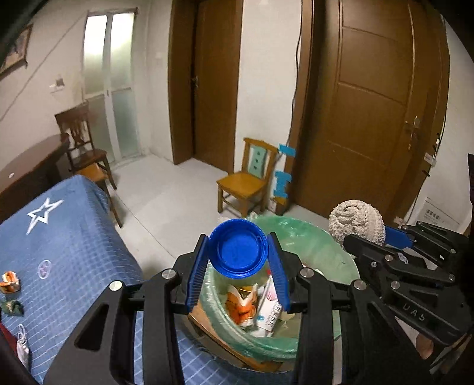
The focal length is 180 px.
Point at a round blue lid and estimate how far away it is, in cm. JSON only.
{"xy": [238, 248], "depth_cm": 12.1}
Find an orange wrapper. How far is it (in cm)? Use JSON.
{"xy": [243, 305], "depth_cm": 27.1}
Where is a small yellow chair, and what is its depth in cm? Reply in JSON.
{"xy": [249, 181], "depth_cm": 129.0}
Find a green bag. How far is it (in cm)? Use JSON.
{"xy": [311, 246], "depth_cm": 33.8}
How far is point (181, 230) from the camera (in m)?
1.277
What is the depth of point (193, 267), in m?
0.080
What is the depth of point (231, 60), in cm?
129.2
